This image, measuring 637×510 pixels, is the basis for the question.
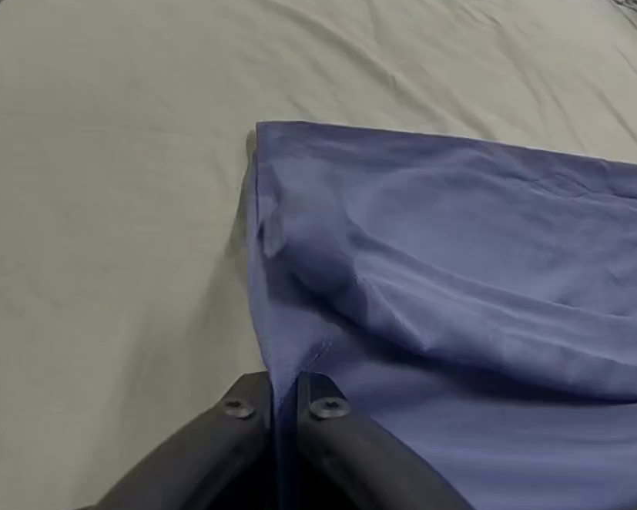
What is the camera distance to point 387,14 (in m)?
0.49

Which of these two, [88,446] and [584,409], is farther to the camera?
[584,409]

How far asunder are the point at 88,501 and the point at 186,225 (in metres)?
0.17

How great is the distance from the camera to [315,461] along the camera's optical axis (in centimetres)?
8.4

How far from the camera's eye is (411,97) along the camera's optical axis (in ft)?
1.26

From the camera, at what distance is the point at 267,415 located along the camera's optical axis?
0.09 metres

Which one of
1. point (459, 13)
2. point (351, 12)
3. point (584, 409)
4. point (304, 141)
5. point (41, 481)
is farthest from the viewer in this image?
point (459, 13)

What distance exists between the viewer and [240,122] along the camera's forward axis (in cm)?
32.6

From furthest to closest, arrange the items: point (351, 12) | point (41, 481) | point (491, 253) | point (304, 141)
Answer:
point (351, 12) > point (304, 141) > point (491, 253) > point (41, 481)

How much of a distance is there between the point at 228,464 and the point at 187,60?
0.38m

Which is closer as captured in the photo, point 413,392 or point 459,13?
point 413,392

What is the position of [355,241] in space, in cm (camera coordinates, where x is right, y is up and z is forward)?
(2.1, 0.7, 24.6)

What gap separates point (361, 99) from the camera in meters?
0.37

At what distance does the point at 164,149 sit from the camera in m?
0.30

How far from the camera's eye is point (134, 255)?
245 millimetres

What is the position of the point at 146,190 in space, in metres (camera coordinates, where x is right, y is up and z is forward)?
(-0.114, 0.041, 0.273)

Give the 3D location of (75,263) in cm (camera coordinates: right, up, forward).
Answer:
(-14.3, -0.9, 23.3)

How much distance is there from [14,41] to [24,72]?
84 millimetres

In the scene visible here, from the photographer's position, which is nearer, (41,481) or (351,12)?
(41,481)

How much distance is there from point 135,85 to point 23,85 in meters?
0.11

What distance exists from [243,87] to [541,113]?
0.31 metres

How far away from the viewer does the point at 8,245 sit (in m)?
0.23
